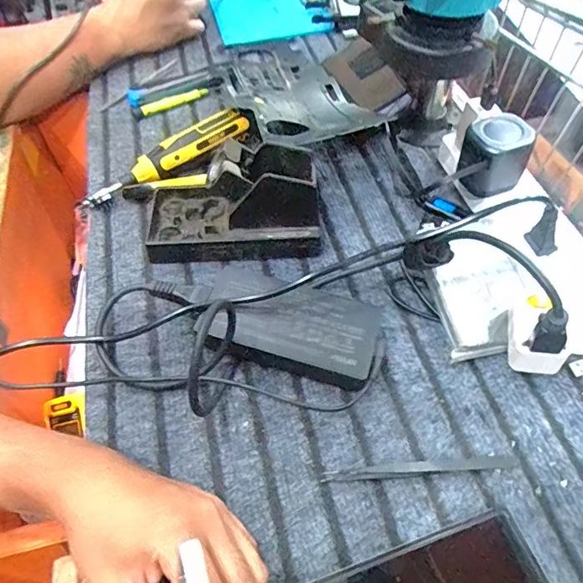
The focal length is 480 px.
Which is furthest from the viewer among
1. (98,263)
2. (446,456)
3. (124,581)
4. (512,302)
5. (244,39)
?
(244,39)

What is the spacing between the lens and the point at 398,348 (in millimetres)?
385

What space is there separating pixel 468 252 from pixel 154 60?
1.700 feet

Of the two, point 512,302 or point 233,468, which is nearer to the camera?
point 233,468

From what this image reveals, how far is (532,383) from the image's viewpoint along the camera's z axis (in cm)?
36.1

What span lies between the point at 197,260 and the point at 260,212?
79 mm

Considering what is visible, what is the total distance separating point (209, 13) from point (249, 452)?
2.186ft

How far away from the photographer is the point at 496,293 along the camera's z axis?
0.392 meters

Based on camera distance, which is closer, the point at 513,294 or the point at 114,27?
the point at 513,294

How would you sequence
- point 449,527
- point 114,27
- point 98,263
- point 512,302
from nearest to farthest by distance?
point 449,527, point 512,302, point 98,263, point 114,27

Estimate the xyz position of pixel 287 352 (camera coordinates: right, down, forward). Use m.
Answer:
(-0.003, 0.047, 0.363)

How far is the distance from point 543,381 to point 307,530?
0.212m

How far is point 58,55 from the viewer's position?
0.603m

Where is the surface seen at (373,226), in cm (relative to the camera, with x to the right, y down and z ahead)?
(8.1, -6.4, 47.5)

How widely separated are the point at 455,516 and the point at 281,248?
0.262 m

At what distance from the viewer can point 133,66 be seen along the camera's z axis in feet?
2.200

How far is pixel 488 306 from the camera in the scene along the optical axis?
1.272 feet

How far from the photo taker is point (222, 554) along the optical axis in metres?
0.247

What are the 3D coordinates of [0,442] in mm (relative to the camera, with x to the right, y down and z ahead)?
(-177, 92, 288)

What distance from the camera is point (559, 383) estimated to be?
1.187 ft

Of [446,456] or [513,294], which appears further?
[513,294]

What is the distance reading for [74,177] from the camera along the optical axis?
0.738 meters

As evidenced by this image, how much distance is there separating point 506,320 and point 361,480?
0.175 metres
